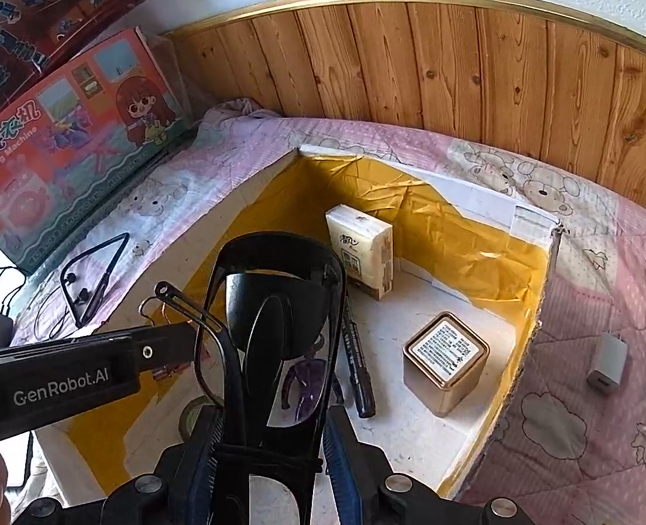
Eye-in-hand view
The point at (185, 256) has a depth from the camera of 25.4 cm.
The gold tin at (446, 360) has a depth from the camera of 22.0 cm.
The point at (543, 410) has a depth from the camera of 22.5 cm.
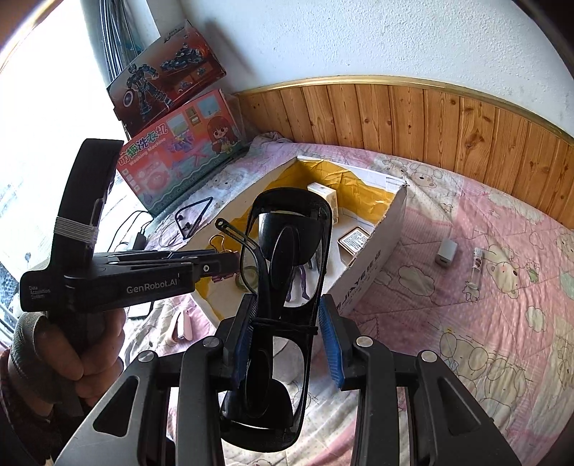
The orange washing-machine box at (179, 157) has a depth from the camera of 69.3 cm.
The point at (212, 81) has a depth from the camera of 59.2 cm.
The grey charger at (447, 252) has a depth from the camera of 28.9 cm.
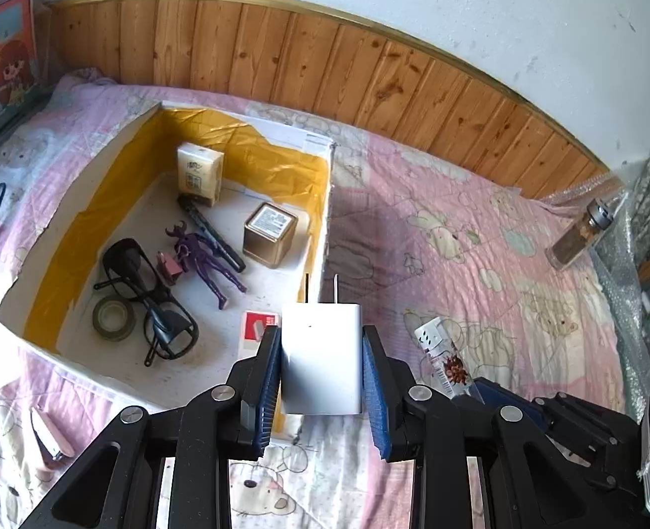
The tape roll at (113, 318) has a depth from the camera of 25.3 cm.
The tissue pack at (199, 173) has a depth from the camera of 33.3 cm.
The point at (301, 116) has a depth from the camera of 56.3 cm.
